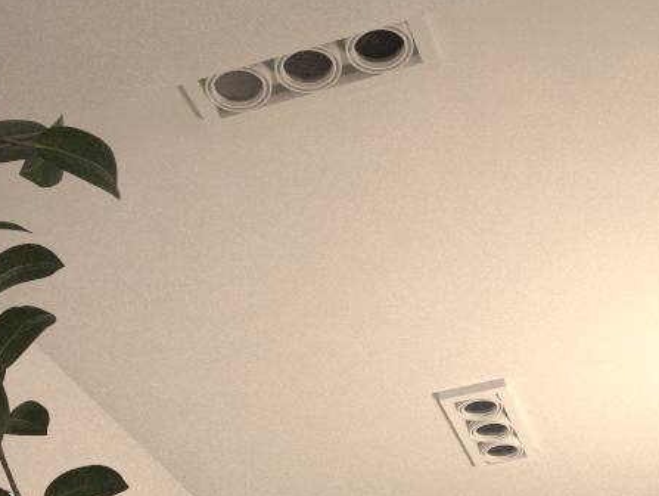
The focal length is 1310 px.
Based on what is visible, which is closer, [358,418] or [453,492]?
[358,418]

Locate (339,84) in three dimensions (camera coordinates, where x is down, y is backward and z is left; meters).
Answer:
(-0.42, -3.49, -0.03)

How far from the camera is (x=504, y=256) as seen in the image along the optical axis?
4182mm

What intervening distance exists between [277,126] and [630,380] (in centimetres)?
193

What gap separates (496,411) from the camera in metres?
4.92

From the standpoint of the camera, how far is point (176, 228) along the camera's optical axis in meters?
3.99

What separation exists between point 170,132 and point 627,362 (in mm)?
2015

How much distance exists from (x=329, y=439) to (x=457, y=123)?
184cm

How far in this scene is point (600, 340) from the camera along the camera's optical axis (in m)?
4.62

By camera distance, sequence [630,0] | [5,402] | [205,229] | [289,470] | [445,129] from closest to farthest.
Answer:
[5,402] → [630,0] → [445,129] → [205,229] → [289,470]

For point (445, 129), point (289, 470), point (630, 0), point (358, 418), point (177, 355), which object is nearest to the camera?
point (630, 0)

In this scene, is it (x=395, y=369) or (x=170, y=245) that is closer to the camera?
(x=170, y=245)

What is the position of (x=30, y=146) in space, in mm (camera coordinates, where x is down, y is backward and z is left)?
(-177, -2378, 532)

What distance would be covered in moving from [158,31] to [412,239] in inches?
48.1

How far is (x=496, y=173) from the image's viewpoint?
3852 millimetres

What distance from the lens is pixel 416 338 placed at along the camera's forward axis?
4.55m

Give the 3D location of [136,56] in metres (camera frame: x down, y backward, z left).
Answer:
(-0.45, -3.24, 0.46)

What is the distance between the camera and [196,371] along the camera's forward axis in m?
4.65

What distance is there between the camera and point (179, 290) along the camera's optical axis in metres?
4.24

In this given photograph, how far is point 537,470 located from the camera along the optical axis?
5.42 meters

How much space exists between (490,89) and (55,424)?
192cm

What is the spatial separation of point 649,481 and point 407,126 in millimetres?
2599

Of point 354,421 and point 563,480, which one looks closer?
point 354,421
